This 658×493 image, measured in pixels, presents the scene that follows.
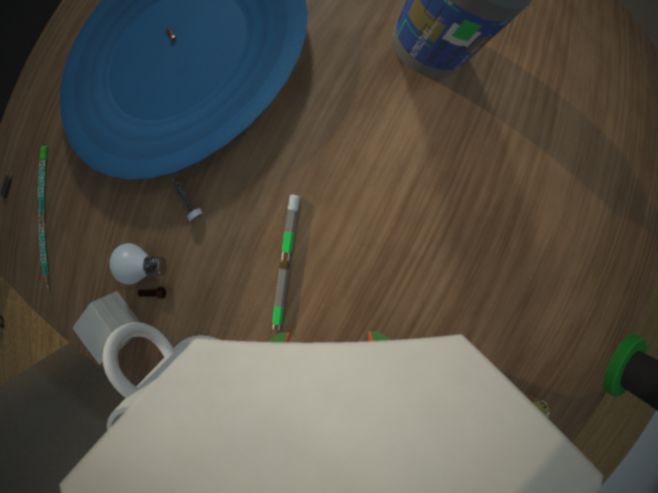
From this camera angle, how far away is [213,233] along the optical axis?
0.671 feet

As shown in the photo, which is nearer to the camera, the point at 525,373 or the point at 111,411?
the point at 525,373

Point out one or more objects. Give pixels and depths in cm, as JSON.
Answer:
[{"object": "bulb", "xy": [134, 264], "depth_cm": 18.0}, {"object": "pencil", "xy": [284, 263], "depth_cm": 20.3}, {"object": "block", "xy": [102, 322], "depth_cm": 17.1}, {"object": "bolt", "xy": [187, 202], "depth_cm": 19.4}, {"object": "plate", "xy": [176, 85], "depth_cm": 18.5}]

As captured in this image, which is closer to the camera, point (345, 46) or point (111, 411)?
point (345, 46)

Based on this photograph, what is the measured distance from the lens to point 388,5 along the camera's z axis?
0.186 meters

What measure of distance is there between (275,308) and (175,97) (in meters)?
0.178

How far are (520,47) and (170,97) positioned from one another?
310mm

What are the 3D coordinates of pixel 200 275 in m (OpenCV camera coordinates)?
(-0.096, 0.022, 0.208)

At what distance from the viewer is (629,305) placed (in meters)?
0.233

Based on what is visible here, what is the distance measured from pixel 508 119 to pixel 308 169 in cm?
17.3

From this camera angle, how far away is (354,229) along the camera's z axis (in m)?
0.208

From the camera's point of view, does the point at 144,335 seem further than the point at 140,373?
No

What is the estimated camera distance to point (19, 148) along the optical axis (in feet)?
0.600

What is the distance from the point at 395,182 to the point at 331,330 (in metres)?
0.118

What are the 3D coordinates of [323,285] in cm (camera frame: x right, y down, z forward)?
(-0.4, 2.8, 21.2)

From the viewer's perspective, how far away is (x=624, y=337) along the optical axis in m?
0.239

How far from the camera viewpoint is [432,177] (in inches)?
8.09

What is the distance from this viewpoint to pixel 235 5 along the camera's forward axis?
0.583 ft
